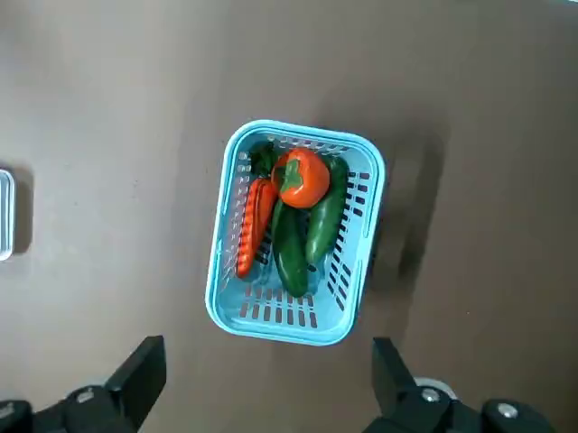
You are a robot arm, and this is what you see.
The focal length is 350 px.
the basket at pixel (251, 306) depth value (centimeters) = 51.5
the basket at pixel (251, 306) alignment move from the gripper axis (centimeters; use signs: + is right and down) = [-5.0, 11.7]
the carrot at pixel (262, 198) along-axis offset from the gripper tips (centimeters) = 39.2
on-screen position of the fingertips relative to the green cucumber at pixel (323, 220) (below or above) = below
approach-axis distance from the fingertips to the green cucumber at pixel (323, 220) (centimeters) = 40.0
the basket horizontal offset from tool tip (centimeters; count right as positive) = -5.0
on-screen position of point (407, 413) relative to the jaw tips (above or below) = below
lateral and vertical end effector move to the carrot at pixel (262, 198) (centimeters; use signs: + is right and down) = [-3.6, -3.9]
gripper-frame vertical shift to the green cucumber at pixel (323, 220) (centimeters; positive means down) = -0.4
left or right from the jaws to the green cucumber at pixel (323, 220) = right
